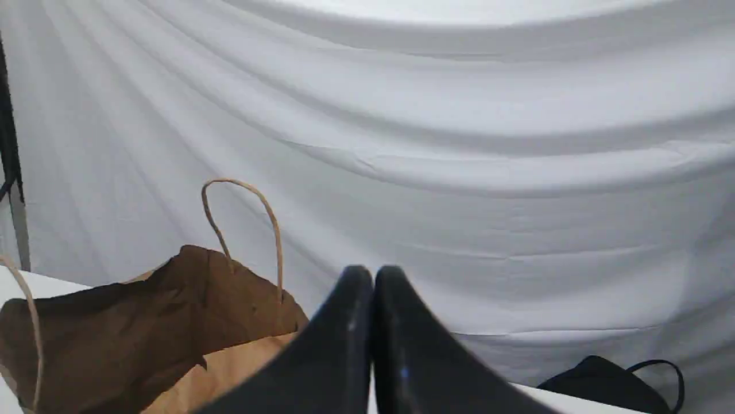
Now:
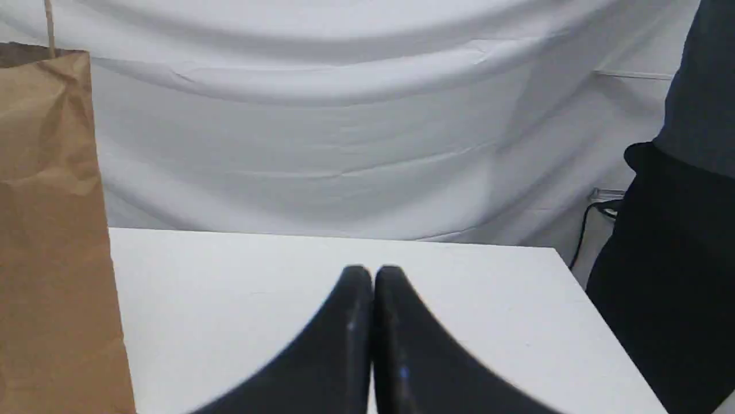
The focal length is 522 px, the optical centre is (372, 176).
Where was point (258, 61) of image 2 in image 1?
[434, 152]
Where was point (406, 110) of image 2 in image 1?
[586, 206]
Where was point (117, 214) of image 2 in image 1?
[301, 271]
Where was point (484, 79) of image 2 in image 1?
[682, 180]
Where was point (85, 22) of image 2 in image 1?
[287, 113]
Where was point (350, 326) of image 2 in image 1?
on the gripper
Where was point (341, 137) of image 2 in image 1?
[512, 225]
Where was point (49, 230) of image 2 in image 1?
out of view
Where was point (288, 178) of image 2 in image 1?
[455, 257]
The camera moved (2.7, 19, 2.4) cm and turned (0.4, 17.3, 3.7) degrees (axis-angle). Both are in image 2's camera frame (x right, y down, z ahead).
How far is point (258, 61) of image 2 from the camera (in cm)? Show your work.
Match in image 1: (434, 152)
Lens distortion: small
With the camera's turn undone = (434, 152) rotated by (-0.4, -17.3, -3.7) degrees = (274, 157)
Disparity in y = 157 - 61 = 96 px
Pixels from centre = 157 - 176 = -19 px
Depth = (focal length × move down - pixels from centre × move ahead) / disparity = (522 × 19 - (-19) × 2.4) / 96 = (9918 - (-45.6)) / 96 = 9963.6 / 96 = 103.8 cm
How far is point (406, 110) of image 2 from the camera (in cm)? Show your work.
Match in image 1: (586, 206)
Lens distortion: small
With the camera's turn undone = (586, 206) rotated by (-0.4, -17.3, -3.7) degrees = (419, 199)
Disparity in y = 199 - 110 = 89 px
Pixels from centre = 199 - 176 = 23 px
Depth = (focal length × move down - pixels from centre × move ahead) / disparity = (522 × 19 - 23 × 2.4) / 89 = (9918 - 55.2) / 89 = 9862.8 / 89 = 110.8 cm
